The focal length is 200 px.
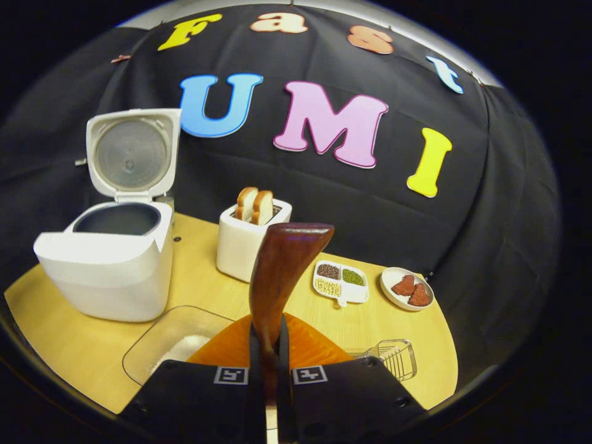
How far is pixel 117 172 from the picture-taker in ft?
0.996

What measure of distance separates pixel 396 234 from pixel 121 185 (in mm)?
925

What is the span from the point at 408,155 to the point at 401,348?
67.4 centimetres

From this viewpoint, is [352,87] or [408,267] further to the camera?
[408,267]

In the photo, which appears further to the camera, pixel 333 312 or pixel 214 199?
pixel 214 199

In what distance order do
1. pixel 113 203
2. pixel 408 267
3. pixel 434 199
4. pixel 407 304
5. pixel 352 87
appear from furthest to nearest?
1. pixel 408 267
2. pixel 434 199
3. pixel 352 87
4. pixel 407 304
5. pixel 113 203

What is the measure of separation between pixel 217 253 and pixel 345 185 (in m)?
0.481

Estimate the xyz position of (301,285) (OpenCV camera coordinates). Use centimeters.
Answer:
(1.8, 17.8, 46.5)

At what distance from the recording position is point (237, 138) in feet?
2.013

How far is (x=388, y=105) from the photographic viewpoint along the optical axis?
0.532 metres

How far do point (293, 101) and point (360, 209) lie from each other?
1.602ft

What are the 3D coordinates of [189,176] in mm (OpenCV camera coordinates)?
(-412, -210, 673)

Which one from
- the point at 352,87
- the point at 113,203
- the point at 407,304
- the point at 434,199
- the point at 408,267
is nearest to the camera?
the point at 113,203

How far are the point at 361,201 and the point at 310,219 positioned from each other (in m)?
0.201

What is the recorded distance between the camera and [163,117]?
0.267 m

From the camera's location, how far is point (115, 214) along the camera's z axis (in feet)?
1.050

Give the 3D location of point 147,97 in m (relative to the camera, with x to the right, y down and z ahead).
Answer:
(-0.562, -0.591, 0.463)

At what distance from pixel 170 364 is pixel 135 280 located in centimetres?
20.1

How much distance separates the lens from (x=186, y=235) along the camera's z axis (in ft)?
1.837

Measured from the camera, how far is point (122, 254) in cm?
16.0

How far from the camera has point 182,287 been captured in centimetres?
36.1

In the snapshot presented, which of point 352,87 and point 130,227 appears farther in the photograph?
point 352,87

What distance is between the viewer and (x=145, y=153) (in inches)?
12.13
